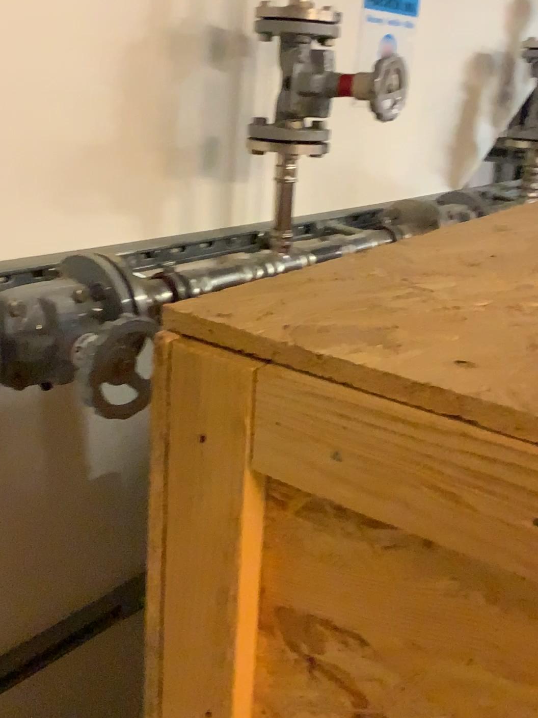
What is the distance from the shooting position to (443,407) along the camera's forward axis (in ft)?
1.24

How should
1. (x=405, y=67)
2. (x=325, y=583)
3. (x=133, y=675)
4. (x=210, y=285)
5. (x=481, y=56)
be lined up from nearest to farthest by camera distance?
(x=325, y=583), (x=210, y=285), (x=133, y=675), (x=405, y=67), (x=481, y=56)

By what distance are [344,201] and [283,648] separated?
1460mm

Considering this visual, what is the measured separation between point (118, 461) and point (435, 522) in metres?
1.16

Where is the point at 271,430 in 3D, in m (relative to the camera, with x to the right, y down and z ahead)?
(0.00, 0.04, 0.43)

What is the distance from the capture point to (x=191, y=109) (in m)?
1.40

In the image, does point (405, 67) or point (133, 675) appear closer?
point (133, 675)

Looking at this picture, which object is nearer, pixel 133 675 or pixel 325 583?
pixel 325 583

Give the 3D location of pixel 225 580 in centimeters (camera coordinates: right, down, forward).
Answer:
(-3, 13, 48)

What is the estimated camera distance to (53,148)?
47.3 inches

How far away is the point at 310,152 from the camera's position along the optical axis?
1.43 meters

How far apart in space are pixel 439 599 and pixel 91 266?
2.56 feet

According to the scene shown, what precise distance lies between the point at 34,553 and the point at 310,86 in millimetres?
914

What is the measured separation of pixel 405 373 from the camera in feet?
1.29

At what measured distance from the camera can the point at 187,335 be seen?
18.0 inches

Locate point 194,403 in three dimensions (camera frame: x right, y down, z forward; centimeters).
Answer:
(-4, 3, 46)

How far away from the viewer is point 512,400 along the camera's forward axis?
37 cm

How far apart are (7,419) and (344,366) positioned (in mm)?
985

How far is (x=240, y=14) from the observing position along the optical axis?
143cm

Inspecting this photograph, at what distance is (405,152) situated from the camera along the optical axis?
2014 mm

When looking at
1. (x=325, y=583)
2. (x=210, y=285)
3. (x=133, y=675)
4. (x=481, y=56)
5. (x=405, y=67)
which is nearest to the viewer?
(x=325, y=583)

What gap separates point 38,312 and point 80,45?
18.2 inches
